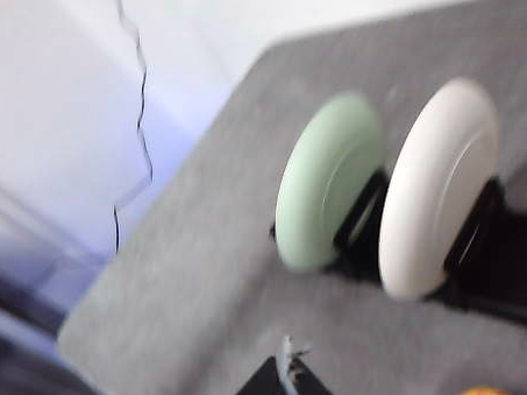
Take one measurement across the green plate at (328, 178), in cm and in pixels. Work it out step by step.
True size ≈ 18.7 cm
Opposite edges: (283, 261), (366, 99)
Apparent size = √((366 - 283)² + (261 - 99)²) = 182 px
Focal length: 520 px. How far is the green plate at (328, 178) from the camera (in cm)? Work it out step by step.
Distance from the camera = focal length · true size / apparent size = 520 · 18.7 / 182 = 53.4 cm
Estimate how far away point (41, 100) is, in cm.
126.5
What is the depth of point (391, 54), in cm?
83.3
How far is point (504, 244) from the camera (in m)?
0.528
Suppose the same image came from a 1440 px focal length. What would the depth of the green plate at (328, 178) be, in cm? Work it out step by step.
Distance from the camera = focal length · true size / apparent size = 1440 · 18.7 / 182 = 148.0 cm
